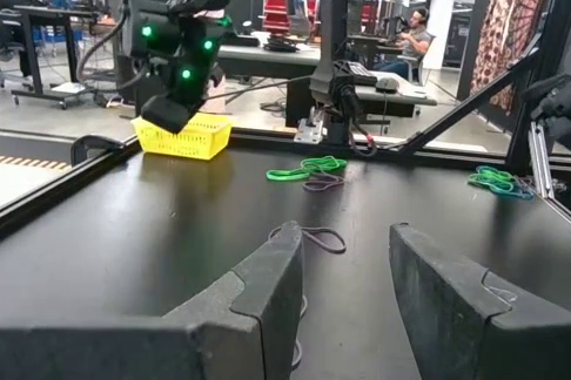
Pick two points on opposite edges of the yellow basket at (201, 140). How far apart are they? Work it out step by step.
Real span ≈ 15.5 cm
Edges: (138, 137), (228, 137)
Span in the image = 228 - 138 = 90 px
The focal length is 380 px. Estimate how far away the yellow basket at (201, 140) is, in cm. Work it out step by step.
Distance from the camera = focal length · real span / span in the image = 380 · 15.5 / 90 = 65.4 cm
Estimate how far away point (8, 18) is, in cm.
326.0
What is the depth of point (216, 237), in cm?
44.1
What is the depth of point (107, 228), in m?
0.44
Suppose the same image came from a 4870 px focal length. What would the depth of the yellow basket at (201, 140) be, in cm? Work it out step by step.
Distance from the camera = focal length · real span / span in the image = 4870 · 15.5 / 90 = 838.7 cm
